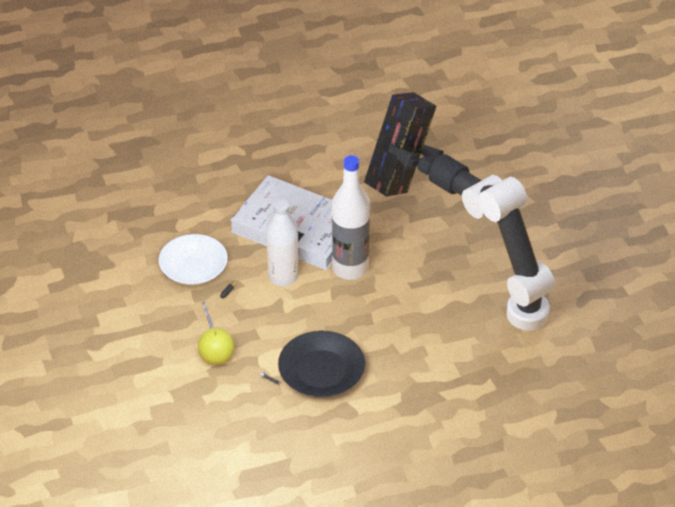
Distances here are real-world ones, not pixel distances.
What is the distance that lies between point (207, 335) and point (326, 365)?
0.243m

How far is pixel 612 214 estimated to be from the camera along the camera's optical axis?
13.283ft

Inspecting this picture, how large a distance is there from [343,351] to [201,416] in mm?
319

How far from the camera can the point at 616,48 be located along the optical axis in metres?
4.435

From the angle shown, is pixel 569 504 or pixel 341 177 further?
pixel 341 177

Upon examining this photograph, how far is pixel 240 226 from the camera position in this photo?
3.982 meters

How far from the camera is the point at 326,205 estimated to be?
4015mm

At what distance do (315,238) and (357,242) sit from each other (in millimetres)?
140

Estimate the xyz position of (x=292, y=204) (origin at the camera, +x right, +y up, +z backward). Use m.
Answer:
(-0.096, 0.103, -4.016)

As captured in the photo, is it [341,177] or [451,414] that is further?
[341,177]

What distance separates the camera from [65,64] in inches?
172.80

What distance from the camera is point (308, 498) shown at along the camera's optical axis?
138.58 inches

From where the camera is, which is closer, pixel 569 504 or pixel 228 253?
pixel 569 504

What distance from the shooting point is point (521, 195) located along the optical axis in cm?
369.8

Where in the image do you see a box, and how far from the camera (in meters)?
(403,135), 3.893 meters

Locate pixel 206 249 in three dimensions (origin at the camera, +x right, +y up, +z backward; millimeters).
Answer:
(-274, 8, -3952)

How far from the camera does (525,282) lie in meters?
3.735

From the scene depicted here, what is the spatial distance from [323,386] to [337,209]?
35.9 cm
